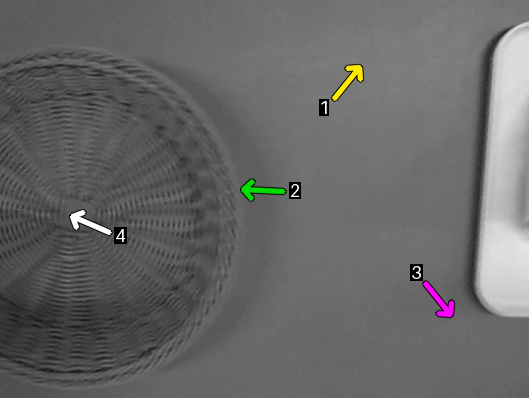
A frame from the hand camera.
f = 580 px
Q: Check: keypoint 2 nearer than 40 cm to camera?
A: No
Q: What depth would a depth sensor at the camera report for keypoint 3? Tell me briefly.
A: The depth is 56.7 cm.
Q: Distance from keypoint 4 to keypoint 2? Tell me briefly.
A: They're about 15.9 cm apart.
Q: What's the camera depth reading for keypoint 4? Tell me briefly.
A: 50.4 cm.
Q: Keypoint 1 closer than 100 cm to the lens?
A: Yes
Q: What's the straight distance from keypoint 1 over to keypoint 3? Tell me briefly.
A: It comes to 24.6 cm.
